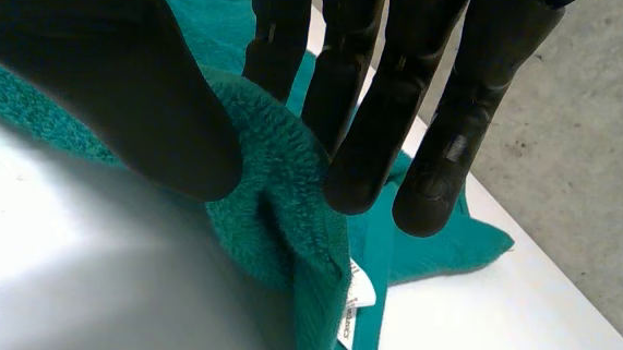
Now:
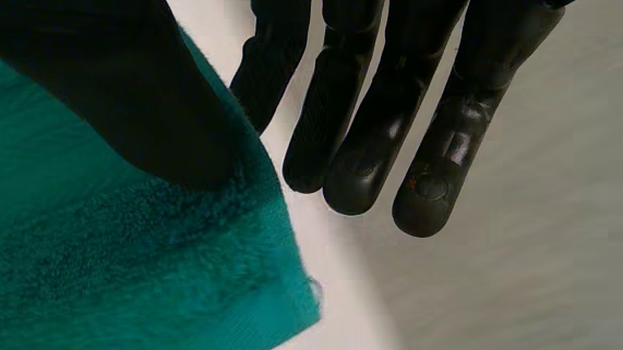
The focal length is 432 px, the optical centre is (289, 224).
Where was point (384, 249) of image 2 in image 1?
out of view
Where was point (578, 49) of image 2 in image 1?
out of view
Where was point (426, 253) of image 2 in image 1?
out of view
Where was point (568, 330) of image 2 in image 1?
out of view
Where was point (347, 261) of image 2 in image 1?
[598, 320]
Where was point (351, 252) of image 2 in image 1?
[595, 309]
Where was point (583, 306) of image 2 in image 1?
out of view
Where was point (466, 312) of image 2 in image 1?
out of view
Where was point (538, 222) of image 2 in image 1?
out of view
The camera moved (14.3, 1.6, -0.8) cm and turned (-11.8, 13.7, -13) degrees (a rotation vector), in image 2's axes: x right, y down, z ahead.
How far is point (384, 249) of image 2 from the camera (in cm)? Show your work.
Same point in image 1: out of view, so can't triangulate
Depth: about 66.9 cm
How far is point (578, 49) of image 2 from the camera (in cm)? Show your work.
Same point in image 1: out of view, so can't triangulate
Depth: about 50.5 cm
